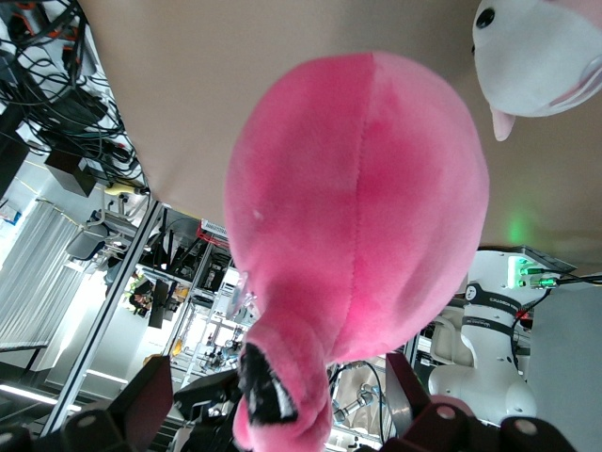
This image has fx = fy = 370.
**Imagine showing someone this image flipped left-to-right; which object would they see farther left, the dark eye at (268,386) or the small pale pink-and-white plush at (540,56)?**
The small pale pink-and-white plush

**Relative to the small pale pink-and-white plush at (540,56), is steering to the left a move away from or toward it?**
Away from

